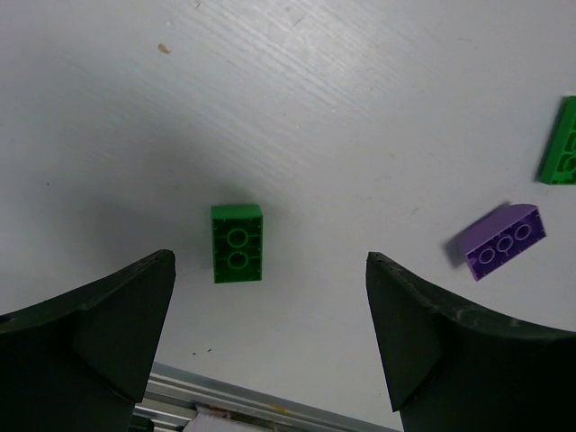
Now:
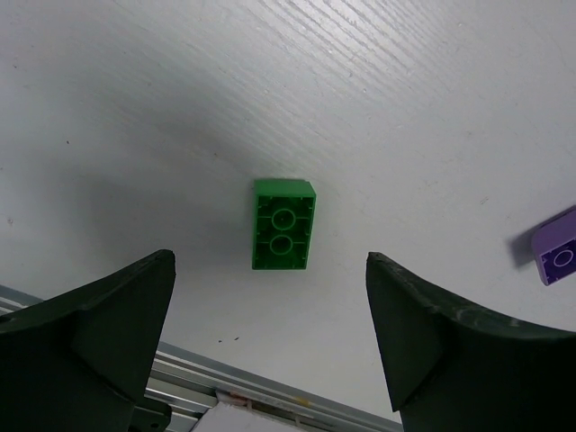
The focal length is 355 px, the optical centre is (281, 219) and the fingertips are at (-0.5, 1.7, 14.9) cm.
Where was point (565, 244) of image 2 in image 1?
[486, 243]
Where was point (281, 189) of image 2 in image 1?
[232, 212]
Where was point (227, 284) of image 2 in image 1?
[195, 299]
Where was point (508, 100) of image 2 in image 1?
[420, 126]
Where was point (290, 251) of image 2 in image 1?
[246, 265]
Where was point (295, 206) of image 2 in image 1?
[246, 226]
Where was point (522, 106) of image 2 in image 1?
[432, 130]
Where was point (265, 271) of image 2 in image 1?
[226, 284]
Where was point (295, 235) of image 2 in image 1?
[249, 251]
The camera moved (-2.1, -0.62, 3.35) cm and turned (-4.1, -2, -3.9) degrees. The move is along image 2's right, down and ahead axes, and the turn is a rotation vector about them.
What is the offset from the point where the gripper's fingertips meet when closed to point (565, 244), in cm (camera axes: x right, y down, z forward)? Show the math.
In image 1: (486, 243)
Lens distortion: small
With the camera's turn undone = (486, 243) rotated by (4.1, 2, 3.9) degrees = (501, 232)
Disparity in x = 501 - 565 = -64 px
Pixels from centre = 501 - 281 = 220 px
Depth = (focal length * move right - pixels from centre * move ahead) / disparity = (355 * (-2.1) - 220 * 3.35) / (-64) = (-745.5 - 737) / (-64) = -1482.5 / (-64) = 23.2 cm
Right of the camera ≈ 18.9 cm
Down from the camera ≈ 1.6 cm
From the fingertips = (right, down, depth) - fingertips = (18.9, 1.6, 23.2) - (-0.5, 1.7, 14.9) = (19.4, -0.1, 8.3) cm
Between the fingers? no
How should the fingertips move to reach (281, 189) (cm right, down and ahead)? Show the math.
In image 1: (232, 212)
Lens distortion: small
With the camera's turn undone = (232, 212) rotated by (4.1, 2, 3.9) degrees = (246, 184)
Disparity in x = 246 - 281 = -35 px
Pixels from centre = 246 - 281 = -35 px
Depth = (focal length * move right - pixels from centre * move ahead) / disparity = (355 * (-2.1) - (-35) * 3.35) / (-35) = (-745.5 - (-117.25)) / (-35) = -628.25 / (-35) = 17.9 cm
Right of the camera = (x - centre x) * depth / focal length = (281 - 281) * 17.9 / 355 = 0.0 cm
Down from the camera = (y - centre y) * depth / focal length = (189 - 219) * 17.9 / 355 = -1.5 cm
From the fingertips = (right, down, depth) - fingertips = (0.0, -1.5, 17.9) - (-0.5, 1.7, 14.9) = (0.5, -3.2, 3.0) cm
Between the fingers? no
